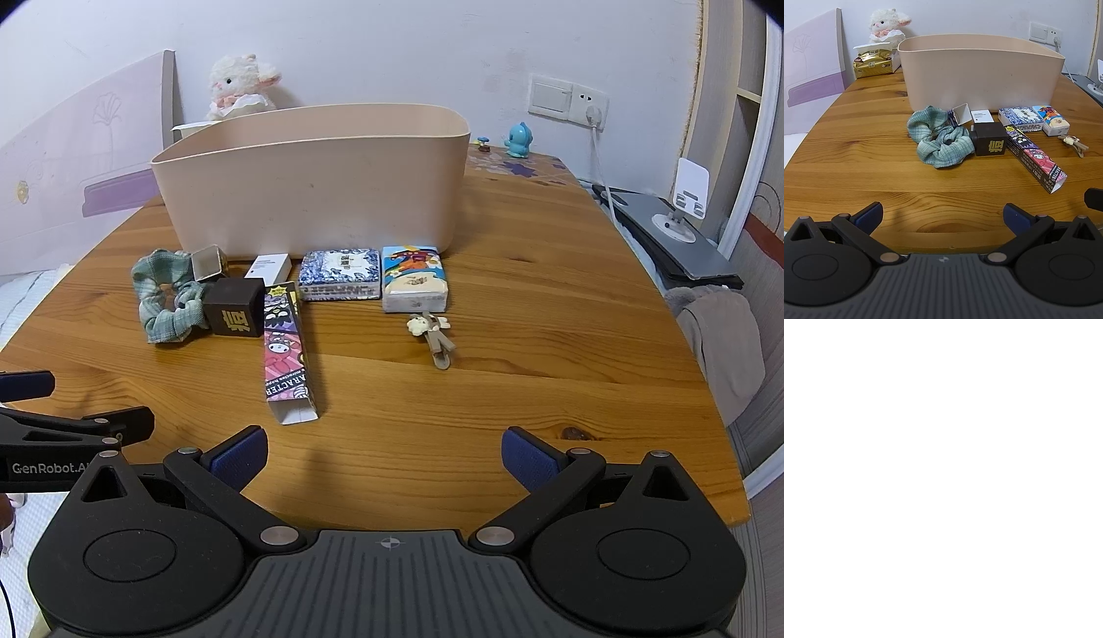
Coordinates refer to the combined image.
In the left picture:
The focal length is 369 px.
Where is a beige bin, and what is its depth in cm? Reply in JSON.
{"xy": [314, 181], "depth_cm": 26.7}
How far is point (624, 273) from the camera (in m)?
0.341
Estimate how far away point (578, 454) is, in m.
0.089
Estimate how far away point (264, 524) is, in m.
0.061
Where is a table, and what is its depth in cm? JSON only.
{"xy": [490, 392], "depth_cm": 23.2}
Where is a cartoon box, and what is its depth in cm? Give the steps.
Position in the image: (287, 353)
Opposite edges: (264, 357), (303, 351)
Size in the image = √((303 − 264)² + (357 − 351)²) = 39 px
Real size ≈ 2.5 cm
Depth = focal length × real size ÷ size in the image = 369 × 2.5 ÷ 39 = 23.7 cm
